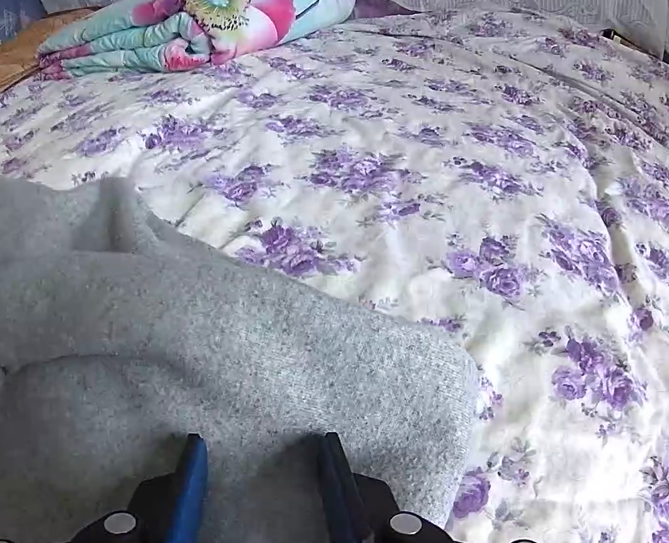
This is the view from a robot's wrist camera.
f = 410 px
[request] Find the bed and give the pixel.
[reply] (530, 222)
